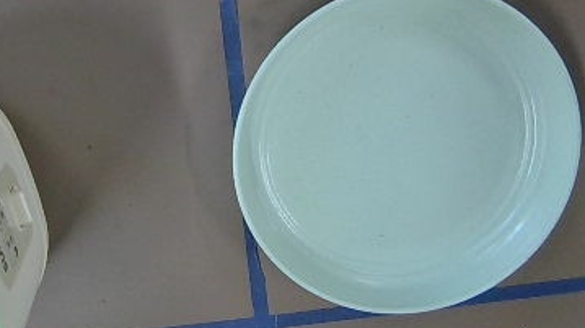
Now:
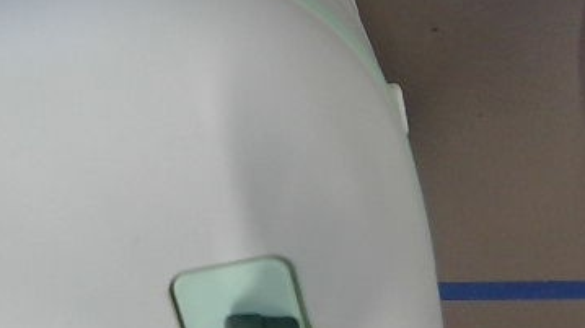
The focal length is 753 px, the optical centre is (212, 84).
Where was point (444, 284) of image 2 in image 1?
out of view
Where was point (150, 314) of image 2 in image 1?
out of view
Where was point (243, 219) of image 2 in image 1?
out of view
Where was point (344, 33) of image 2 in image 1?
out of view
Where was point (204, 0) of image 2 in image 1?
out of view
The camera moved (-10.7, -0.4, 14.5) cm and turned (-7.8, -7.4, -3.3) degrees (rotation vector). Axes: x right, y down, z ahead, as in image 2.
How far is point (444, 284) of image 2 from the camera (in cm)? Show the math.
Match in image 1: out of view, so can't triangulate
Estimated depth ≈ 35.4 cm
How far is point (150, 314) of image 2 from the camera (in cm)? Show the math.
Match in image 1: out of view, so can't triangulate
Estimated depth ≈ 15.2 cm
